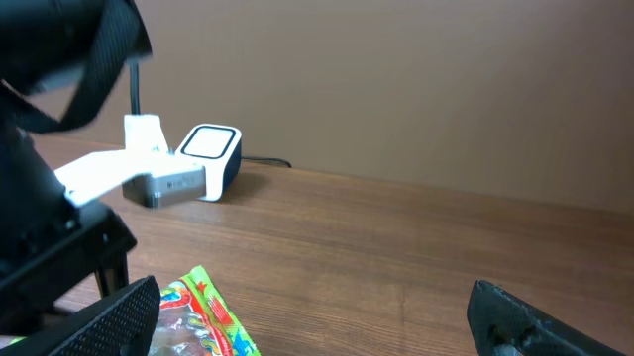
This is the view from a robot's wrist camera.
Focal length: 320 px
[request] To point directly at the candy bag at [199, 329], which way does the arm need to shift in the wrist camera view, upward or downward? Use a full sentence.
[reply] Going by the hand-eye camera, the hand must shift toward the candy bag down.
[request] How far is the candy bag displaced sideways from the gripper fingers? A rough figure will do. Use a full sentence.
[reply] I need to move sideways to line up with the candy bag, and the move is 10 cm to the left.
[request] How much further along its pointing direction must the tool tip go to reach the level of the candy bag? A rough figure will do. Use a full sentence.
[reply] The axial distance from the jaws to the candy bag is 12 cm.
